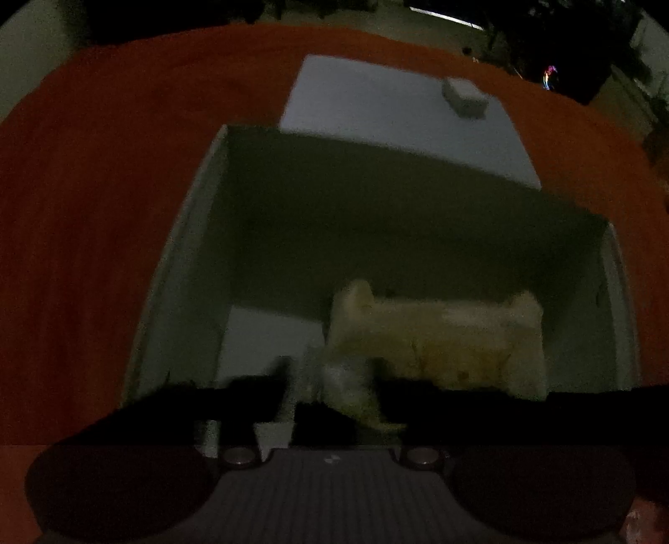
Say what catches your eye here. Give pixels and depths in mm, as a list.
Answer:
- orange tablecloth (84, 209): 309 mm
- small white box (464, 96): 369 mm
- cream tissue pack (439, 339): 168 mm
- open white box (175, 268): 157 mm

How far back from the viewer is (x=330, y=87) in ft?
1.240

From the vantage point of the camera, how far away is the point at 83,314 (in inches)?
10.26

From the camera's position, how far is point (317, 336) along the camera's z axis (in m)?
0.271

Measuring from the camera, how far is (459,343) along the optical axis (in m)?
0.169

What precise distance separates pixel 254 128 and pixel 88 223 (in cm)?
27.9

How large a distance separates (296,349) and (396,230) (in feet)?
0.473

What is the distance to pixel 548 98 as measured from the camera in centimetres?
52.5

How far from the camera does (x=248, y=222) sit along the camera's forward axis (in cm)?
29.6

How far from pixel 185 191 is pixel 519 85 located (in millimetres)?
745

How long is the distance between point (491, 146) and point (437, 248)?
19.8 cm

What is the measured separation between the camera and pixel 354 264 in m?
0.298

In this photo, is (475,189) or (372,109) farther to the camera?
(372,109)

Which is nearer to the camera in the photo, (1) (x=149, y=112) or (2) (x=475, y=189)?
(2) (x=475, y=189)

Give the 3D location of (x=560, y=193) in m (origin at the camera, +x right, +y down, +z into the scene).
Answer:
(0.366, -0.153, 0.385)

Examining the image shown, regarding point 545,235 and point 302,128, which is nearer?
point 545,235

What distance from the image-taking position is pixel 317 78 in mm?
387

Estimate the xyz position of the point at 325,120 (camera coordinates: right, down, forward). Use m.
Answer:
(-0.008, -0.207, 0.345)
